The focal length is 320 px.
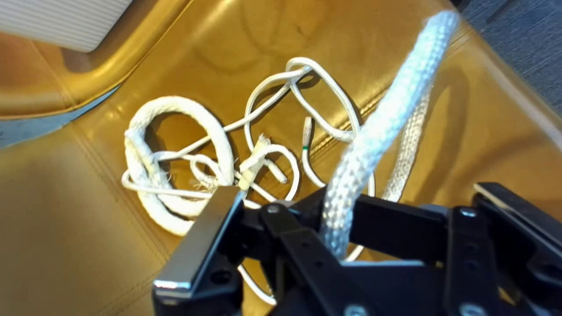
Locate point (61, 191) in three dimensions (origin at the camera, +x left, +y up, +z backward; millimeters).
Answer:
(232, -35, -342)

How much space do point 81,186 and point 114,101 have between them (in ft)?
0.36

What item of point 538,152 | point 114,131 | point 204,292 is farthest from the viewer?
point 114,131

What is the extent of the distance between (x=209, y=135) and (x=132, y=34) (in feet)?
0.51

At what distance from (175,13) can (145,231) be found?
25.9cm

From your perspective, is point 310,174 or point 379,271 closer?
point 379,271

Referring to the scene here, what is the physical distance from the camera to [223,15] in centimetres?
35.9

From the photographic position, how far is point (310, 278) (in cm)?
7.9

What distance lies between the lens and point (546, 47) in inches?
35.98

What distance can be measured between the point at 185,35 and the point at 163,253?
259 millimetres

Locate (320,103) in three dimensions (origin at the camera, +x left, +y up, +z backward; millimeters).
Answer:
(-42, 58, -340)

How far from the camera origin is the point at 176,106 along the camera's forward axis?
1.228ft

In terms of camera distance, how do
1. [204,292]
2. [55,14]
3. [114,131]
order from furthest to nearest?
[114,131] → [55,14] → [204,292]

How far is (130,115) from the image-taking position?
39.6 cm

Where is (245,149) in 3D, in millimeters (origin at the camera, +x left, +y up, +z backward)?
(40, 10, -368)

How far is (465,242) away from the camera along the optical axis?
0.310ft

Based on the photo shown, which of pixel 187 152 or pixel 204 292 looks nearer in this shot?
pixel 204 292

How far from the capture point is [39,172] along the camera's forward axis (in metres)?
0.33

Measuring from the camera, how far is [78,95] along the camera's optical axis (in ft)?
1.26

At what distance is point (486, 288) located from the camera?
7.6cm

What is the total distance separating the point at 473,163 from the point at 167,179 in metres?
0.33

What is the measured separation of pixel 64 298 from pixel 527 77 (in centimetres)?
117.3

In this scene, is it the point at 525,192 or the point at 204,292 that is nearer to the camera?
the point at 204,292
